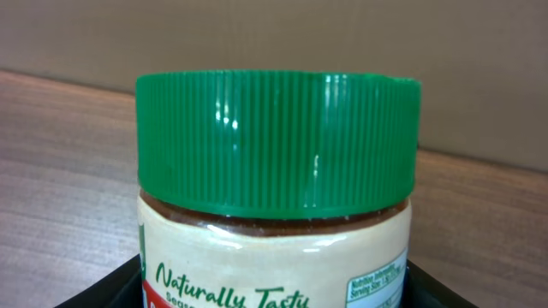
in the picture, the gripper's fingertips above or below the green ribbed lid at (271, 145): below
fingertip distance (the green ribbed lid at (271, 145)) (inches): 2.2
